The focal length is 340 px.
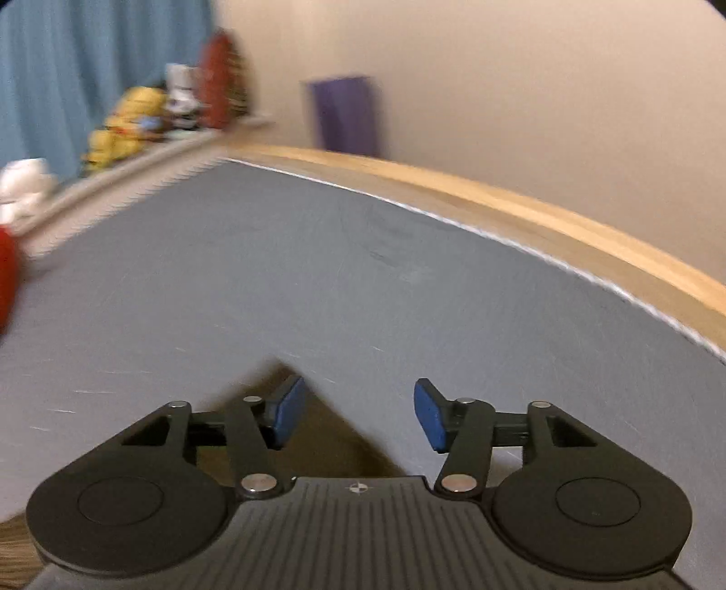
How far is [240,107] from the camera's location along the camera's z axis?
3.263 feet

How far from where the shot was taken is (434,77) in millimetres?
735

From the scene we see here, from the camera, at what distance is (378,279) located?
38.6cm

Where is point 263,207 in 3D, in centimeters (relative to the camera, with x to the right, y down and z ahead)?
(-19.0, -19.2, 63.4)

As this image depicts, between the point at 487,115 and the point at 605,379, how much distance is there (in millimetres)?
707

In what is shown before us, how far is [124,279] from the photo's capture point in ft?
1.63

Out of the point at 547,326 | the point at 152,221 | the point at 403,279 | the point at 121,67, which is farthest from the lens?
the point at 121,67

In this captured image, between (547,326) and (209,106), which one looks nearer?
(547,326)

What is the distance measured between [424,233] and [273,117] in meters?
0.97

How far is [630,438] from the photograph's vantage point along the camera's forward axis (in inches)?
7.08

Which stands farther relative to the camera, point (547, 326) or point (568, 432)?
point (547, 326)

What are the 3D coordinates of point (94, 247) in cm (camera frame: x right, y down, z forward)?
(-67.8, -14.8, 66.7)

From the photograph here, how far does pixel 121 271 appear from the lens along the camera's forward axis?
524 millimetres

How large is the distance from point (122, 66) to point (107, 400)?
1723 millimetres

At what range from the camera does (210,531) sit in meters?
0.04

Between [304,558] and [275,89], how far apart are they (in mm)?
1339

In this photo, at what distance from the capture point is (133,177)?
89.3cm
